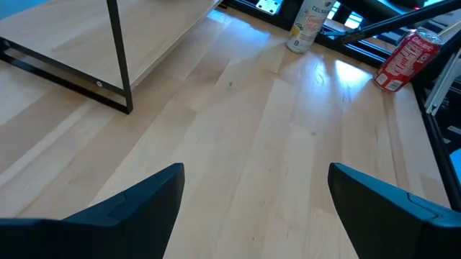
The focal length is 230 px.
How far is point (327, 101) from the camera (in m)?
0.44
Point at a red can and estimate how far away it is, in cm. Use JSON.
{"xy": [418, 47], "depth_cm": 43.4}
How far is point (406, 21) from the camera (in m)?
0.49
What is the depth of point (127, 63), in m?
0.31
